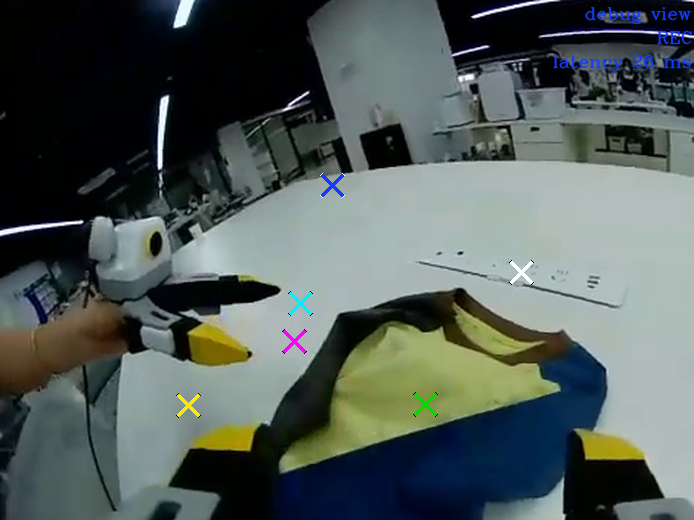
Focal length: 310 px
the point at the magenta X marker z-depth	39.7 centimeters
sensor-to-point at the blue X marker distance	138.6 centimeters
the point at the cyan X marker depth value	48.5 centimeters
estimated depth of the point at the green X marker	20.3 centimeters
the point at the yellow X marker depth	35.5 centimeters
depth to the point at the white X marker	34.6 centimeters
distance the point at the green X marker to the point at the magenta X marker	23.1 centimeters
